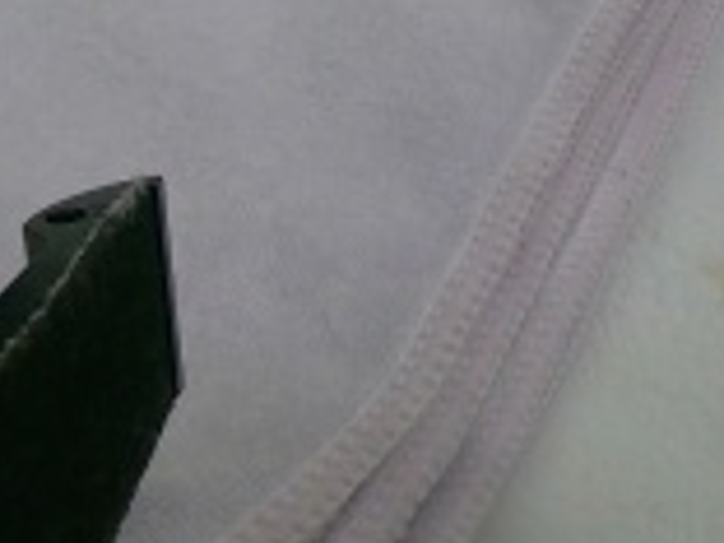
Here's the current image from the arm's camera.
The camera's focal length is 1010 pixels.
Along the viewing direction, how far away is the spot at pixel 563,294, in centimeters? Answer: approximately 16.7 cm
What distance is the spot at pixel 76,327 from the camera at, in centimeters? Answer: approximately 7.9 cm
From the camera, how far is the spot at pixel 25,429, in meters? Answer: approximately 0.072 m
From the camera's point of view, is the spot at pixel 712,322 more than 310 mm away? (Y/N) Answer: N
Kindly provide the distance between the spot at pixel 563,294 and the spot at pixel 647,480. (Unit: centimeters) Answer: approximately 3.4 cm
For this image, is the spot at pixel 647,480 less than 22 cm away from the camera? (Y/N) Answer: Y
